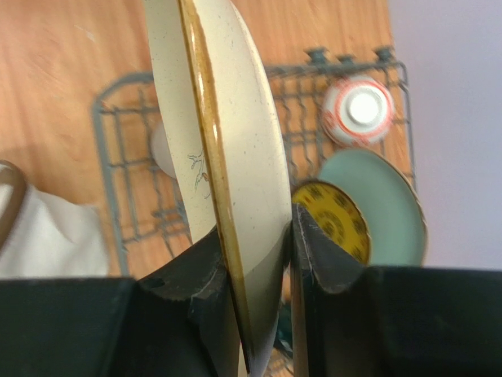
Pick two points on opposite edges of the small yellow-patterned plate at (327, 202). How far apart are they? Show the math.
Physical span ≈ 12.2 cm
Edge pixels: (304, 182), (370, 248)
Span in pixels = √((370 - 304)² + (248 - 182)²) = 93 px
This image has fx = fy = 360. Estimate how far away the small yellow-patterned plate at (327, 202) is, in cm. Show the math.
Depth = focal length · physical span / span in pixels = 360 · 12.2 / 93 = 47.2 cm
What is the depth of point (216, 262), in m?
0.090
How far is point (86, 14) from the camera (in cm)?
40.5
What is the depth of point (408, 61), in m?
0.626
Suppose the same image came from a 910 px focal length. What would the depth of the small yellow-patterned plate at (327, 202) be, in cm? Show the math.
Depth = focal length · physical span / span in pixels = 910 · 12.2 / 93 = 119.4 cm
